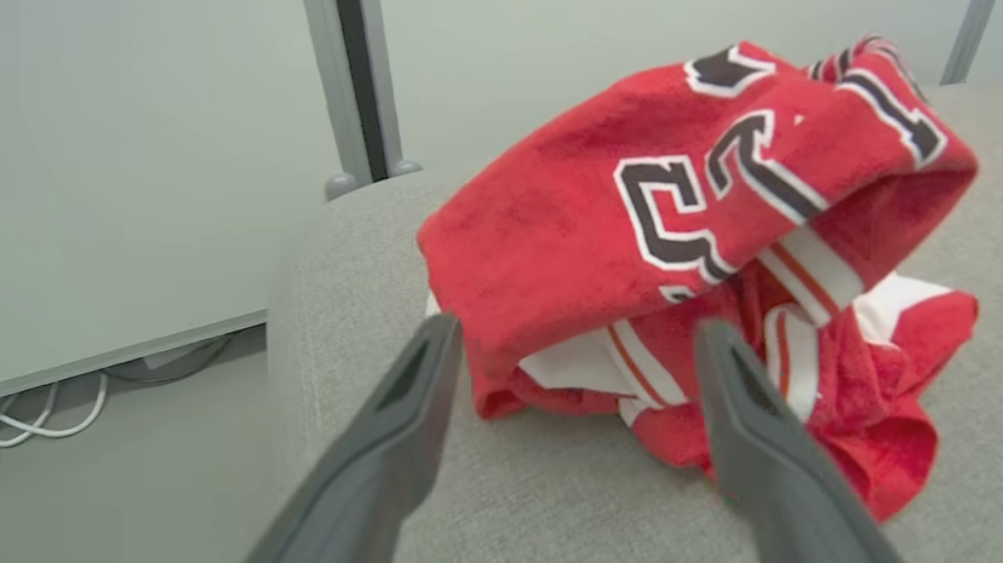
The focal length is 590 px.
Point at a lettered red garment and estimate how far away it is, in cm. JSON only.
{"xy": [729, 195], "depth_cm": 15.2}
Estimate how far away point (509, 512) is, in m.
0.23
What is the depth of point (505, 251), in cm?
20.1
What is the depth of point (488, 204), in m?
0.21
